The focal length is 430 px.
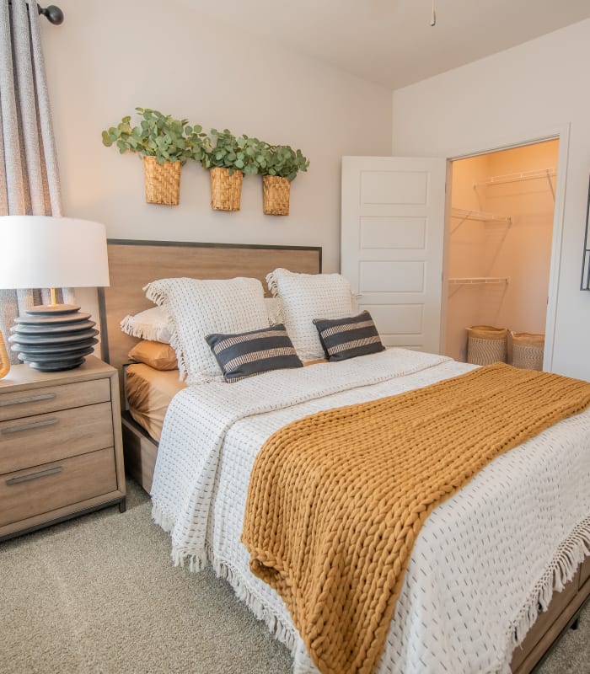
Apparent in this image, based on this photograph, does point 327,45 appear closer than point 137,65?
No

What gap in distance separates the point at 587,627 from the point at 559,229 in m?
2.41

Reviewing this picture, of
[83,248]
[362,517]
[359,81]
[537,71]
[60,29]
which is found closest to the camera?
[362,517]

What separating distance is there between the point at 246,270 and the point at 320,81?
161cm

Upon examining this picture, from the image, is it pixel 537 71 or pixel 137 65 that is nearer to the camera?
pixel 137 65

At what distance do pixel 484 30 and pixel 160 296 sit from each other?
269 centimetres

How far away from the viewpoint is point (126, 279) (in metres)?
2.44

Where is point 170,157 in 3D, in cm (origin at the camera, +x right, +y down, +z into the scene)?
(-70, -102, 244)

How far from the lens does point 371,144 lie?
3662 millimetres

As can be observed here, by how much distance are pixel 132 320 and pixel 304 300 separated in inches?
38.2

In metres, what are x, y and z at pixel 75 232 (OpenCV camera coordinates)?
(-0.92, -0.44, 1.80)

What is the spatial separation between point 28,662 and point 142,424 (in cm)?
103

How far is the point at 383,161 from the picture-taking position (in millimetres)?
3406

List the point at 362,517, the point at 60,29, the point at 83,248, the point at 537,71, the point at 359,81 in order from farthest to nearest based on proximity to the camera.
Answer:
1. the point at 359,81
2. the point at 537,71
3. the point at 60,29
4. the point at 83,248
5. the point at 362,517

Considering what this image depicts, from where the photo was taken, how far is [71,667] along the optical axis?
125cm

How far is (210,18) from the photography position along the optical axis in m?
2.64

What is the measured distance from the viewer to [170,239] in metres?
2.65

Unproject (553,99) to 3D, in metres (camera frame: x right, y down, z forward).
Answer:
(1.73, -1.59, 2.88)

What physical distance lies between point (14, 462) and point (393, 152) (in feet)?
11.9

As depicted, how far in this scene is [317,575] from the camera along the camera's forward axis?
101 cm

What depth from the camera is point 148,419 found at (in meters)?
2.09

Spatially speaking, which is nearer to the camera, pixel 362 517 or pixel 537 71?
pixel 362 517

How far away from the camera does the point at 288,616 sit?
47.6 inches
